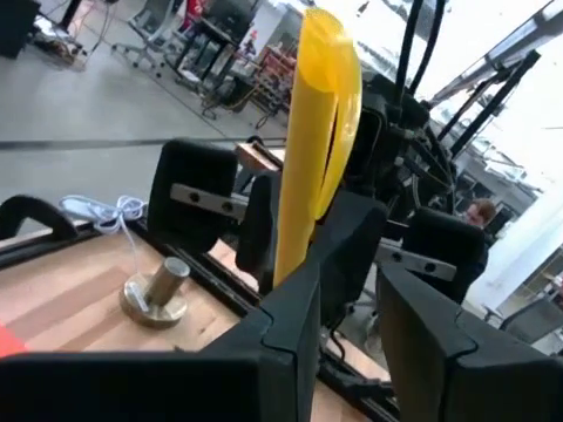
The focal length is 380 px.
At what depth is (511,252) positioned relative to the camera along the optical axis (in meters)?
4.207

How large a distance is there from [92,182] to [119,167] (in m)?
0.389

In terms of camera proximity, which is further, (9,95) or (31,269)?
(9,95)

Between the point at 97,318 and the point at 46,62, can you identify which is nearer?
the point at 97,318

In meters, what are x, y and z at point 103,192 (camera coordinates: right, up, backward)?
(-1.092, 0.111, -2.457)

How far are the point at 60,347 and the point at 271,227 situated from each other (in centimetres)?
38.3

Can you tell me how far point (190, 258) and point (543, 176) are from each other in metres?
4.748

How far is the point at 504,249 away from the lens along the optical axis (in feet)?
13.975

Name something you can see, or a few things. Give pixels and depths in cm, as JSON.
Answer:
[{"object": "silver bell", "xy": [160, 297], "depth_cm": 56.6}]

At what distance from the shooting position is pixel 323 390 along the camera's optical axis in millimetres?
651

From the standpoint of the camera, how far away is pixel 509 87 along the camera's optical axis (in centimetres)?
138.3

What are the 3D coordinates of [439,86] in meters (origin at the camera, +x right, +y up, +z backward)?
(1.787, 1.415, -4.149)

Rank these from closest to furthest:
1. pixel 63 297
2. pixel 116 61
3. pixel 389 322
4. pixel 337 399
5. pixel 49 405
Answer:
1. pixel 49 405
2. pixel 389 322
3. pixel 63 297
4. pixel 337 399
5. pixel 116 61

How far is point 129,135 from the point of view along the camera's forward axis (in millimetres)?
3417

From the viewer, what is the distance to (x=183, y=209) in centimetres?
23.0

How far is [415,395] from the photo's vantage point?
0.245ft

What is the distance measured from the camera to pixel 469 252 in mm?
202

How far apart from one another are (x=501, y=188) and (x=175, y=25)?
178.31 inches
